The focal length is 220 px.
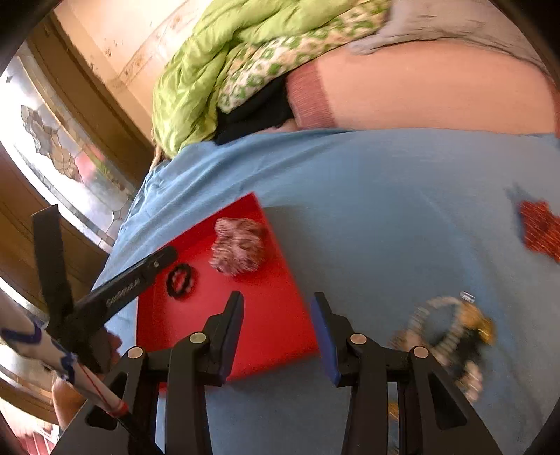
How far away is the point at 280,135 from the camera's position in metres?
0.43

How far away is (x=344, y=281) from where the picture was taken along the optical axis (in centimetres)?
21.6

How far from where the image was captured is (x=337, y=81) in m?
0.34

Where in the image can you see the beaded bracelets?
[445,336]

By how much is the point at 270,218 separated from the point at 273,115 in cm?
34.1

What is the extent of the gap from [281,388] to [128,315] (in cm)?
31.9

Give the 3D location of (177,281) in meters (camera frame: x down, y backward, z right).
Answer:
(0.063, -0.312, -0.155)

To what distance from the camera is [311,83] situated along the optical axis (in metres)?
0.37

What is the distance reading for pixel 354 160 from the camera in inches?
12.63

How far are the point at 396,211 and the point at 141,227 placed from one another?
1.727ft

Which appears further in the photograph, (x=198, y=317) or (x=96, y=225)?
(x=96, y=225)

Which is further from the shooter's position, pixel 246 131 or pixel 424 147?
pixel 246 131

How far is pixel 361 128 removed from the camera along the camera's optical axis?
1.275 ft

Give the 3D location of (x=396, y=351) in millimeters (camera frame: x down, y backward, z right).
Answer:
(45, -69, 49)

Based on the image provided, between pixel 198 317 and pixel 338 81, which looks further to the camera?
pixel 338 81

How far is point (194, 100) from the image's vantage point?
453 millimetres

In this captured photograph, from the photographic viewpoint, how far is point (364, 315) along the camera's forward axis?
0.610ft

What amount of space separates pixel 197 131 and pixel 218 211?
360 mm
